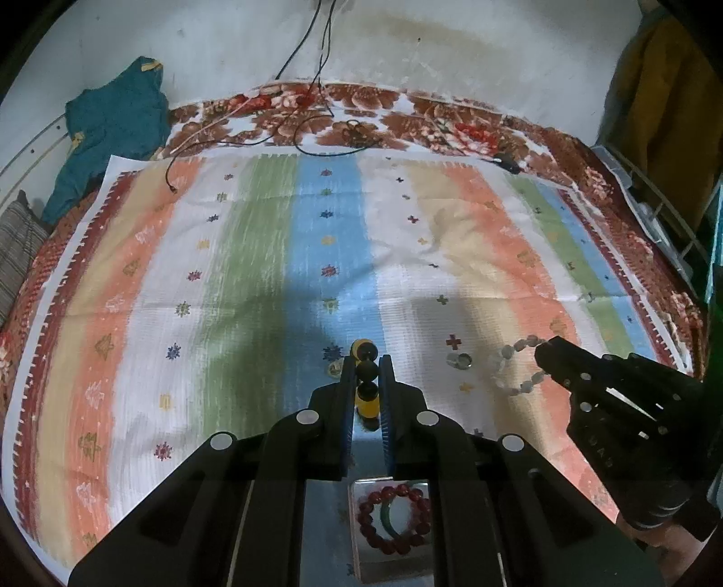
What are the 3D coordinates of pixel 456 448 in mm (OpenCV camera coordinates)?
(23, 39, 62)

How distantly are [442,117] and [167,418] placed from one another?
92.6 centimetres

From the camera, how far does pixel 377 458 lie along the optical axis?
0.780ft

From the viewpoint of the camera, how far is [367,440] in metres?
0.247

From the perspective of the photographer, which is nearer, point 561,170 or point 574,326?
point 574,326

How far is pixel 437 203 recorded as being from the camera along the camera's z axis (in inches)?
18.93

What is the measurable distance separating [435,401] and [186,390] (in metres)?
0.268

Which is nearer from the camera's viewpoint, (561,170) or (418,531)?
(418,531)

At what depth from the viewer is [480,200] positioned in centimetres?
51.2

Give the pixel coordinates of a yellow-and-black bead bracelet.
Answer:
[365,400]

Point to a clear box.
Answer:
(362, 542)

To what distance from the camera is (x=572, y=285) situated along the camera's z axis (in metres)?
0.415

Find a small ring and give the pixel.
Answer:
(461,360)

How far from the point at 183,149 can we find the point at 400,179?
0.546m

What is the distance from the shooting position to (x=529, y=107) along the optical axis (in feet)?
2.409

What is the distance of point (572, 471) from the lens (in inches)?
8.90

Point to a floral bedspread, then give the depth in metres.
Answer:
(407,122), 0.661 metres

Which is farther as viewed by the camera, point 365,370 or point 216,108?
point 216,108

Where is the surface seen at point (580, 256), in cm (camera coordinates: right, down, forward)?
(47.7, -9.2, 47.9)

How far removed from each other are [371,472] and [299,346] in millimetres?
153

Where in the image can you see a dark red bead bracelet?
[392,519]

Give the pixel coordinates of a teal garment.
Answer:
[113, 131]

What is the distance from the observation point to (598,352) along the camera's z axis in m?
0.334
